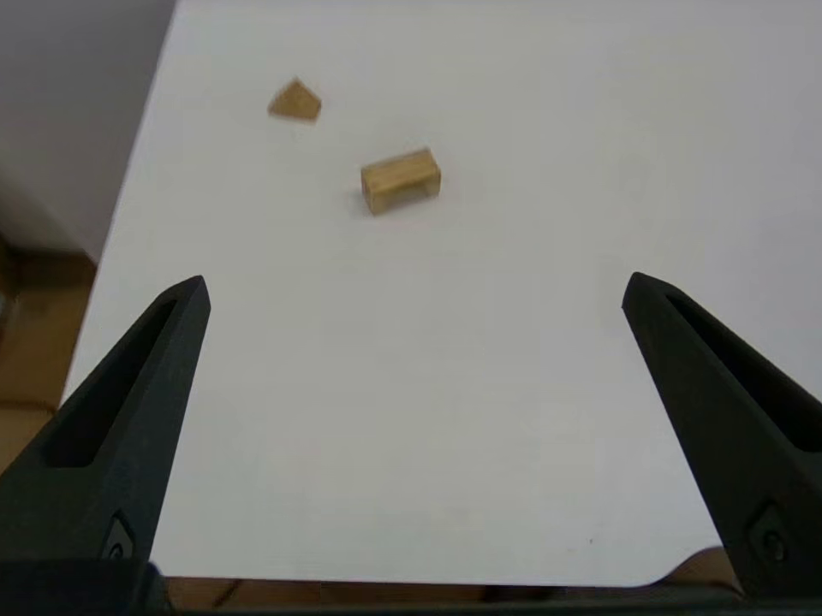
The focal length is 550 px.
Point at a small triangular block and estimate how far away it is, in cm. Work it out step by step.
Location: (294, 99)
Edges: (278, 91), (311, 122)
Size in the image = √((311 - 278)² + (122 - 91)²) = 45 px
Real size ≈ 4.4 cm
Distance from the camera = focal length · real size / size in the image = 550 · 4.4 / 45 = 53.8 cm
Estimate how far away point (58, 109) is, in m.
0.79
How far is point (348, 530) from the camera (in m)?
0.35
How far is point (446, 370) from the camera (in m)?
0.40
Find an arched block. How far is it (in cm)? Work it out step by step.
Location: (401, 179)
Edges: (362, 193), (440, 169)
Size in the image = √((440 - 362)² + (193 - 169)²) = 82 px
Real size ≈ 6.5 cm
Distance from the camera = focal length · real size / size in the image = 550 · 6.5 / 82 = 43.6 cm
